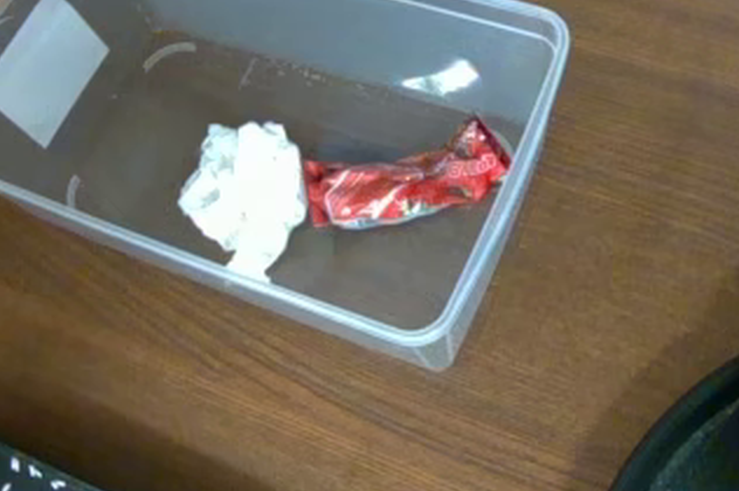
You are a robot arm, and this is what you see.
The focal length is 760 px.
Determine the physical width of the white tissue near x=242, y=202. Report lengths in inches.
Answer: roughly 2.8 inches
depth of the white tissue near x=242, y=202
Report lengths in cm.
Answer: roughly 44.4 centimeters
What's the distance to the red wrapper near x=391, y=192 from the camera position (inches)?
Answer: roughly 16.9 inches
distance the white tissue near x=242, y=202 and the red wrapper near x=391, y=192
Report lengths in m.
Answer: roughly 0.089 meters
